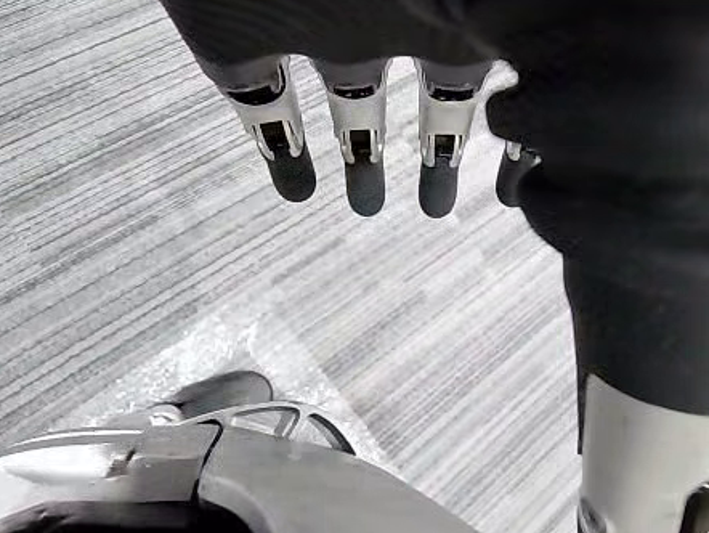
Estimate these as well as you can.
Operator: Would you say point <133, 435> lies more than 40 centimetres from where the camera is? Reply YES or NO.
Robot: NO
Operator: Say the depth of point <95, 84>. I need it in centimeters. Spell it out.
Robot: Fifty-six centimetres
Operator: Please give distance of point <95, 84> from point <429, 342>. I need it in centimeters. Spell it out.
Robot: Forty-five centimetres
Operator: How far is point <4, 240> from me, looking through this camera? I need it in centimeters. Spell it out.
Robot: Fifty-two centimetres
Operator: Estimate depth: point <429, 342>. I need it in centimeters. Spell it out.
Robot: Fifty-eight centimetres
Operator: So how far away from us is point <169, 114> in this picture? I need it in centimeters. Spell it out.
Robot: Fifty-seven centimetres
